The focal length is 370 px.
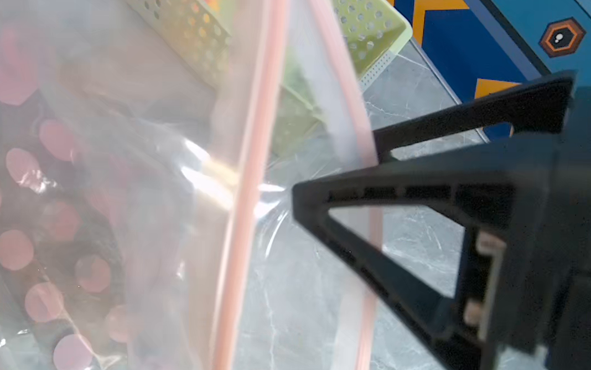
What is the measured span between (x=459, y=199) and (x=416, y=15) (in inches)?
26.56

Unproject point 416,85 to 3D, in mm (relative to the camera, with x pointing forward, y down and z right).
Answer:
(580, -133, 164)

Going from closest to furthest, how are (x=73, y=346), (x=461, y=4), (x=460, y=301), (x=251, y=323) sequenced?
(x=460, y=301) < (x=73, y=346) < (x=251, y=323) < (x=461, y=4)

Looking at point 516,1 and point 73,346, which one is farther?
point 516,1

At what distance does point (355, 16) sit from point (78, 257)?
406 mm

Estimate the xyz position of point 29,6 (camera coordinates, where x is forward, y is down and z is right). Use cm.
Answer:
(33.2, -16.8, -26.6)

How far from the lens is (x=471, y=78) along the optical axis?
0.671 meters

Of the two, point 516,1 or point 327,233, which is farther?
point 516,1

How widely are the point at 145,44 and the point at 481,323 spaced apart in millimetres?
379

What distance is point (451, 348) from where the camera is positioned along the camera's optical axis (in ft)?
0.394

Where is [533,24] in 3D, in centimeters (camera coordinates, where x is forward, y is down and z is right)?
(59.7, -20.7, 31.8)

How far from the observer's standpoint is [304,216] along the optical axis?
0.146m

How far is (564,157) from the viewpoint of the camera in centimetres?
10.1

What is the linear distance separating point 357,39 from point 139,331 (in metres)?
0.409

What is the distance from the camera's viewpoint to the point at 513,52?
623mm

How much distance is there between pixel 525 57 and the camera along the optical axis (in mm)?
614

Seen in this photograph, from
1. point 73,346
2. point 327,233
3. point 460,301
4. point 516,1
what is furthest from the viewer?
point 516,1

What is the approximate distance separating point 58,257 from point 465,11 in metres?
0.660

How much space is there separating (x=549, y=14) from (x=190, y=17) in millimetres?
494

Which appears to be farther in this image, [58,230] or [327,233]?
[58,230]

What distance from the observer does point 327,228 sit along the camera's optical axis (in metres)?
0.142

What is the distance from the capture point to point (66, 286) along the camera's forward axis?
0.834 ft

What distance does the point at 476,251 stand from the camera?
0.106m
